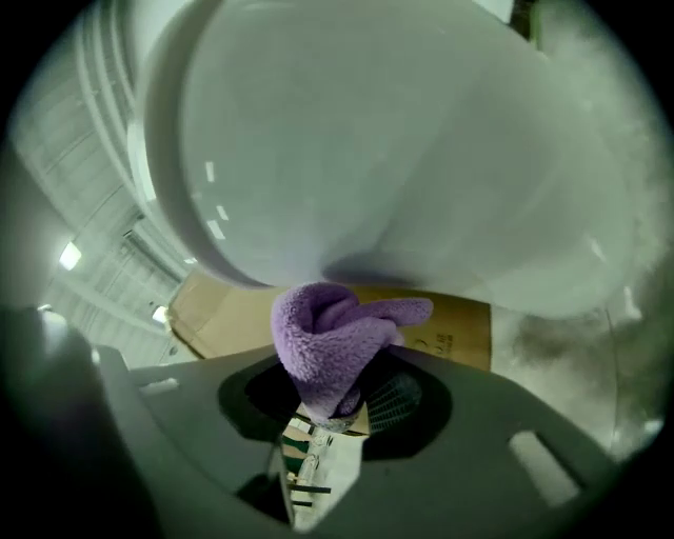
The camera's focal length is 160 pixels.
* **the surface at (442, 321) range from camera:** 24.6 cm.
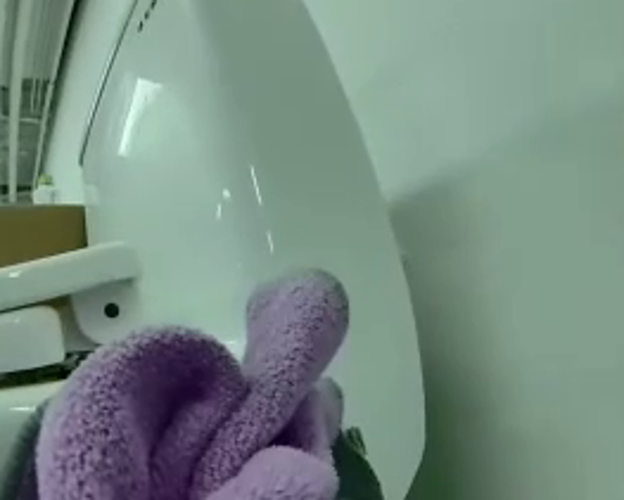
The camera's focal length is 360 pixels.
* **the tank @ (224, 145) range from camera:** 18.6 cm.
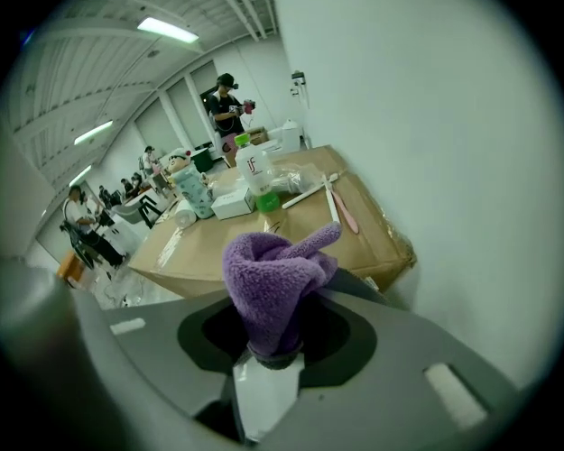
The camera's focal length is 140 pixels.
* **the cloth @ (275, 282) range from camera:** 6.3 cm.
